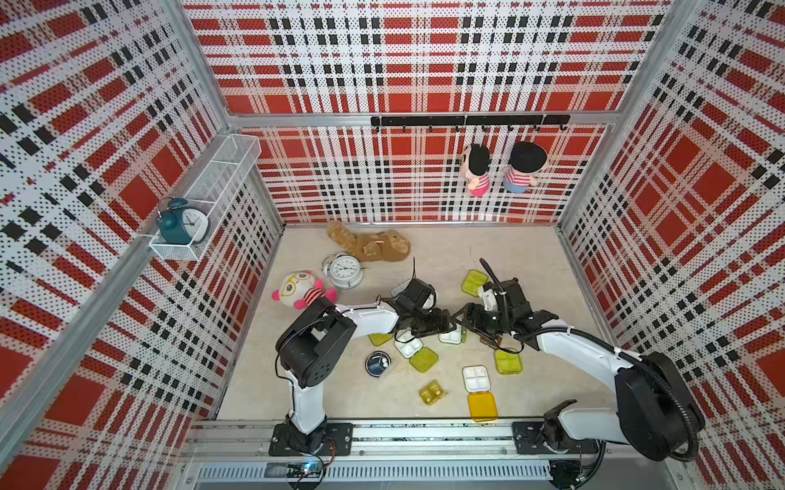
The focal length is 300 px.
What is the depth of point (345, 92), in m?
0.869
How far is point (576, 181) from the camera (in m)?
1.115
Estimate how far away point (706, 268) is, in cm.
67.4
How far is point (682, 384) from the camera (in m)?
0.442
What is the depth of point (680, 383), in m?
0.442
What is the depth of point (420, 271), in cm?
109.3
